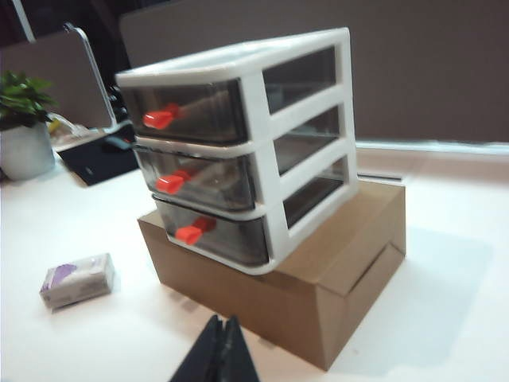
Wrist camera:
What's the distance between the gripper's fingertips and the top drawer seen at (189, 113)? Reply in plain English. Straight-line range from the fingertips to the top drawer seen at (189, 113): 18.5 centimetres.
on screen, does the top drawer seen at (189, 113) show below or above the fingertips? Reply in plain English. In the camera image, the top drawer seen at (189, 113) is above the fingertips.
